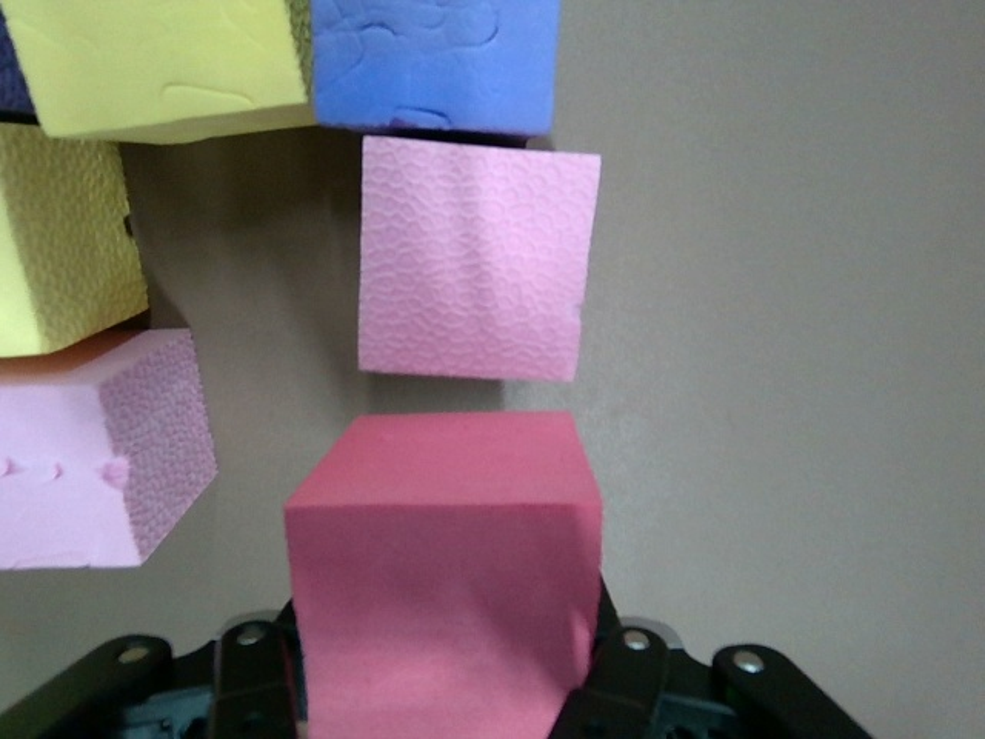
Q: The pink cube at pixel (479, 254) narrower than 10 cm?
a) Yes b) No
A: a
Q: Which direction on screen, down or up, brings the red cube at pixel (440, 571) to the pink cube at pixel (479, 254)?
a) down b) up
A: b
